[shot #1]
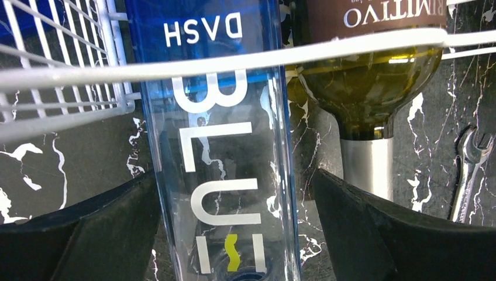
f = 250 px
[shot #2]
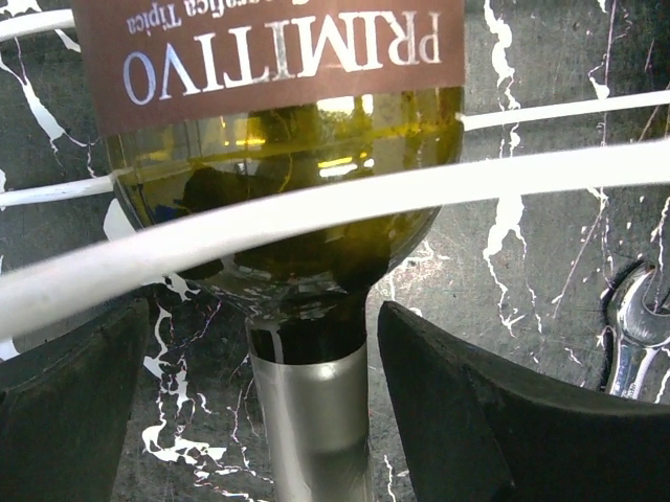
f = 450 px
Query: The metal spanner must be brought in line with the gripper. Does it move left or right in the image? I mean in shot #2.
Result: Left.
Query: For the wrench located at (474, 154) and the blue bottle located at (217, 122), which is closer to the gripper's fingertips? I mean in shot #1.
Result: The blue bottle.
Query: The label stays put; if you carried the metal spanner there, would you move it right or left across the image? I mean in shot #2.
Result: Left.
